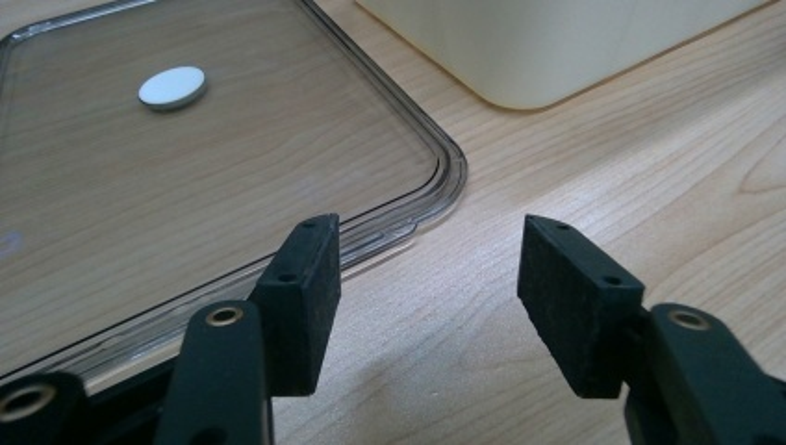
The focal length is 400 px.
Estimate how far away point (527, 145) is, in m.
0.177
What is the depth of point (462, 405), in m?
0.113
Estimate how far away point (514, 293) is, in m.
0.133
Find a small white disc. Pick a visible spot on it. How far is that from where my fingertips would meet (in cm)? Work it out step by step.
Where the fingertips would meet: pixel (427, 249), depth: about 11.4 cm
Small white disc: pixel (173, 88), depth: about 21.6 cm
Forward = object depth - fingertip depth = 21.6 - 11.4 = 10.2 cm
Right of the fingertips: about -12.8 cm
Down from the fingertips: about -8.0 cm
Straight-line distance = sqrt(forward^2 + right^2 + down^2) = sqrt(10.2^2 + (-12.8)^2 + (-8.0)^2) = 18.2 cm
